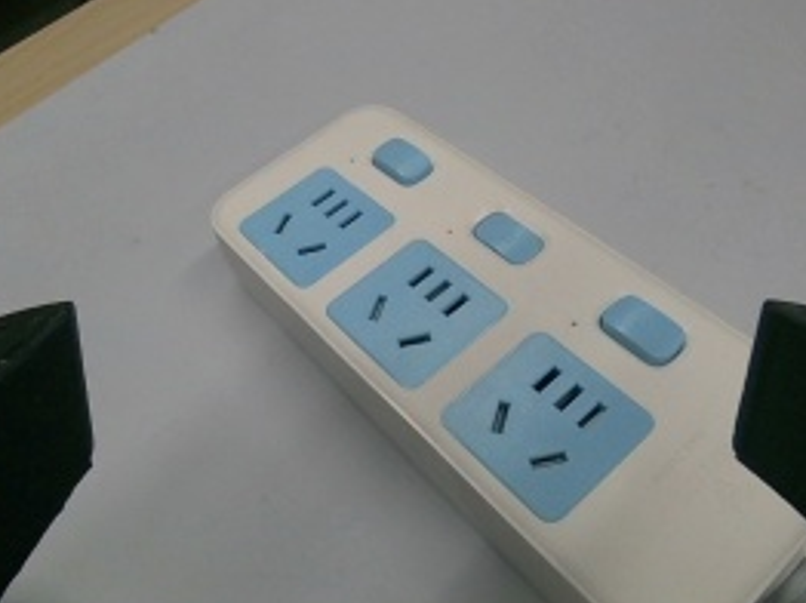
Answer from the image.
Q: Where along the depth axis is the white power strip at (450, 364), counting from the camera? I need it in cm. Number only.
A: 15.8
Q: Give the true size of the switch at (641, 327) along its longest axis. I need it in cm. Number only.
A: 1.8
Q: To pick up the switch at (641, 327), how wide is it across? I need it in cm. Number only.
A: 1.2
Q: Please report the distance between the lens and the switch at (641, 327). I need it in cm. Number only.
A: 15.3
